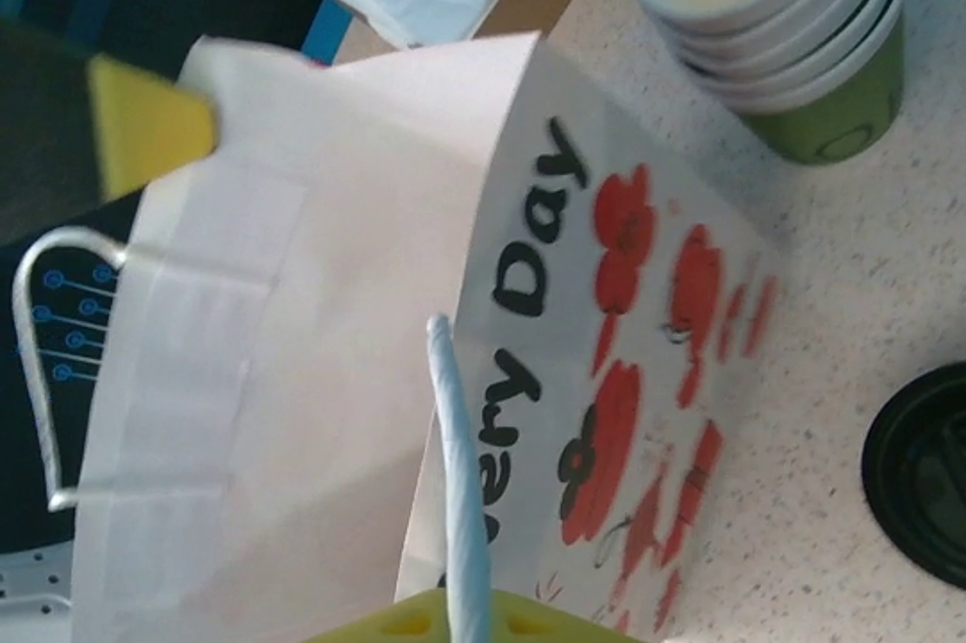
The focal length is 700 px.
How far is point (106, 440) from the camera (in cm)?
23.4
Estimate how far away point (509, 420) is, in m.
0.167
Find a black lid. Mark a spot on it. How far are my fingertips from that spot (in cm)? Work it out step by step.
Where the fingertips would meet: at (466, 622), depth ≈ 9.3 cm
Black lid: at (943, 454), depth ≈ 27.9 cm
Ahead = object depth - fingertip depth = 27.9 - 9.3 = 18.6 cm
Right of the fingertips ≈ 19.5 cm
Down from the fingertips ≈ 0.2 cm
Straight-line distance = sqrt(ahead^2 + right^2 + down^2) = sqrt(18.6^2 + 19.5^2 + 0.2^2) = 26.9 cm
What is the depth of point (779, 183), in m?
0.379
